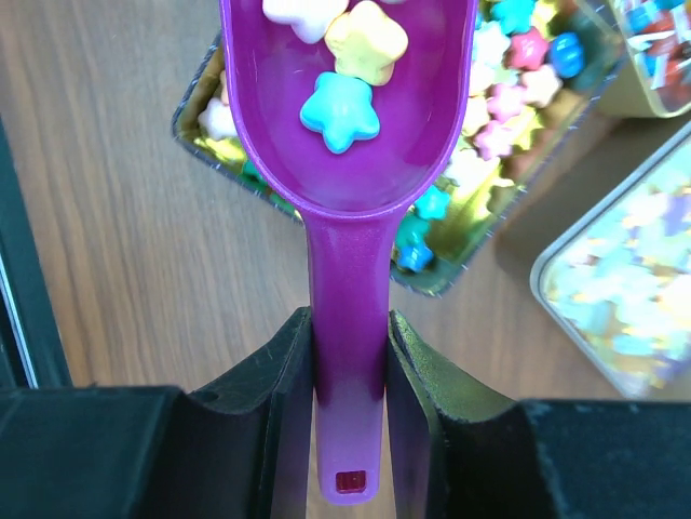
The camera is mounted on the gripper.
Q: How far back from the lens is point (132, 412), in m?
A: 0.034
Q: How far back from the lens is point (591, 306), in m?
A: 0.313
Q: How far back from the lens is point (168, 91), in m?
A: 0.245
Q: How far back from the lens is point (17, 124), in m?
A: 0.243
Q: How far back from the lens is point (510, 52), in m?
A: 0.243
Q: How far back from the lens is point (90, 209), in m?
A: 0.262
